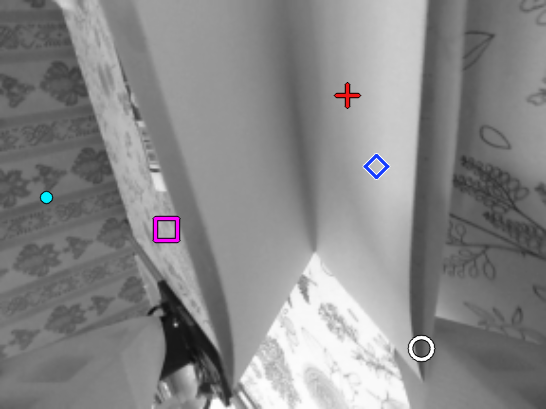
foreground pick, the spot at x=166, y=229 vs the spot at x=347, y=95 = spot at x=347, y=95
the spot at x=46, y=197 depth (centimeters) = 56.8
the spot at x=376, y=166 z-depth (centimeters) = 7.1
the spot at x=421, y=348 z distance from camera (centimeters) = 7.5
